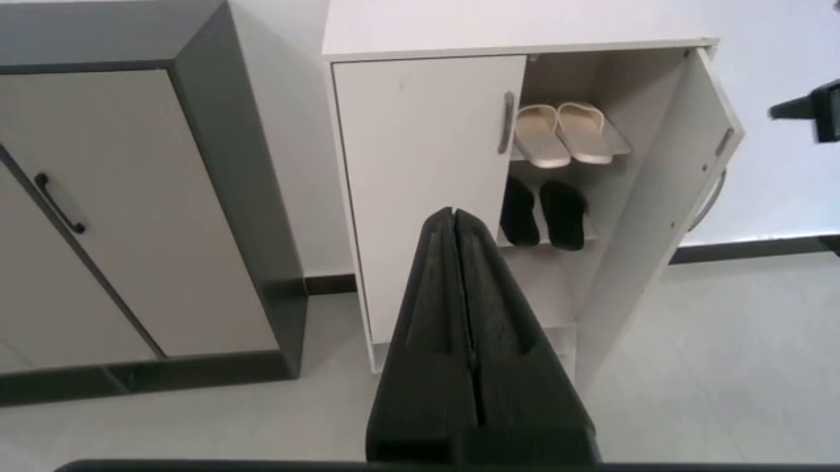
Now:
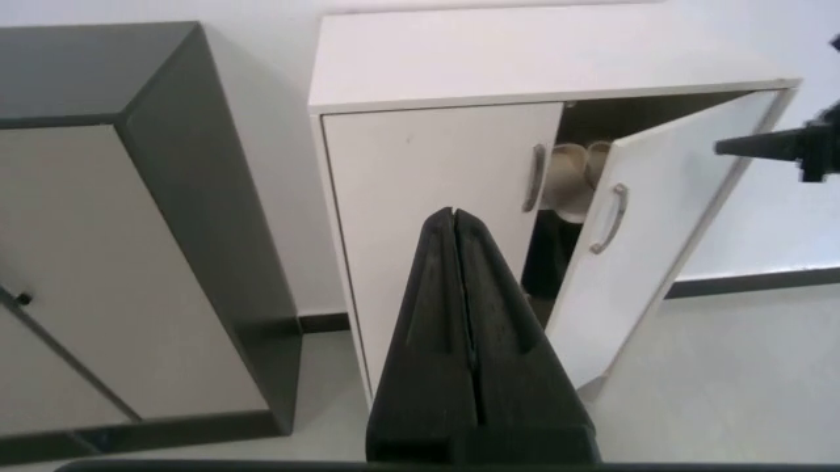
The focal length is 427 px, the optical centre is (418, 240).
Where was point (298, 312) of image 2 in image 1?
[304, 273]
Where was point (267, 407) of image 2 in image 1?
[277, 347]
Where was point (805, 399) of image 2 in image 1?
[766, 350]
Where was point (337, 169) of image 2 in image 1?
[344, 112]
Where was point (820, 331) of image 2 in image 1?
[783, 293]
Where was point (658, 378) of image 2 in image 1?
[633, 332]
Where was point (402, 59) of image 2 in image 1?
[397, 25]
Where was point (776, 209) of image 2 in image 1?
[739, 178]
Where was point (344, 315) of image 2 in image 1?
[350, 275]
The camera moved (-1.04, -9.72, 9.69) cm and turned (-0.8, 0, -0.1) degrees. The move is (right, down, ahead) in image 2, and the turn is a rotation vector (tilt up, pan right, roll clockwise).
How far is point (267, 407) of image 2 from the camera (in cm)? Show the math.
Match in image 1: (277, 347)
Lens distortion: small
With the camera's turn undone = (277, 347) rotated by (0.8, 0, 0.1) degrees = (277, 340)
Parallax in y = 340 - 407 = -67 px
Pixels from centre = 340 - 240 = 100 px
Depth = (focal length × move down - pixels from centre × move ahead) / parallax = (427 × (-9.72) - 100 × 9.69) / (-67) = (-4150.44 - 969) / (-67) = -5119.44 / (-67) = 76.4 cm
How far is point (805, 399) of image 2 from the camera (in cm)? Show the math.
Match in image 1: (766, 350)
Lens distortion: small
With the camera's turn undone = (766, 350) rotated by (0.8, 0, 0.1) degrees = (765, 344)
Parallax in y = 344 - 399 = -55 px
Pixels from centre = 344 - 240 = 104 px
Depth = (focal length × move down - pixels from centre × move ahead) / parallax = (427 × (-9.72) - 104 × 9.69) / (-55) = (-4150.44 - 1007.76) / (-55) = -5158.2 / (-55) = 93.8 cm
